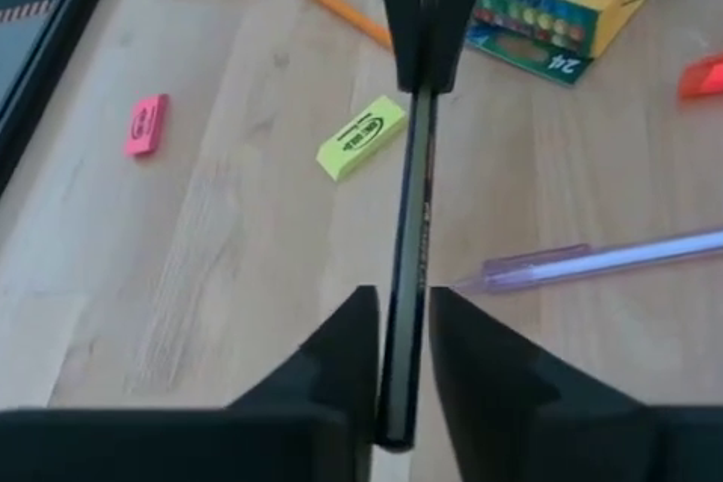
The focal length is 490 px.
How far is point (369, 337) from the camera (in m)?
0.08
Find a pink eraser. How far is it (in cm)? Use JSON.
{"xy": [150, 109], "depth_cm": 31.5}
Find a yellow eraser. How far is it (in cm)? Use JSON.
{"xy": [367, 132], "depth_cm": 24.8}
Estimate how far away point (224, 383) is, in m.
0.22
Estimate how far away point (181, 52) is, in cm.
34.2
